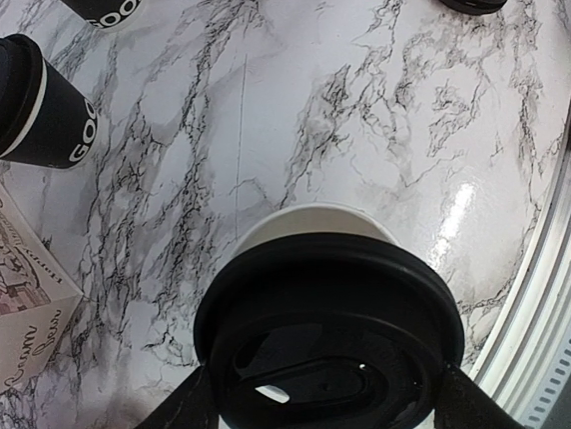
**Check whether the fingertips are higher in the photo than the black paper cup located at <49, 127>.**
no

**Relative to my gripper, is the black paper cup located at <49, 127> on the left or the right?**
left

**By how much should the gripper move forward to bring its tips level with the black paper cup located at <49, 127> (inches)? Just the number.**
4.6

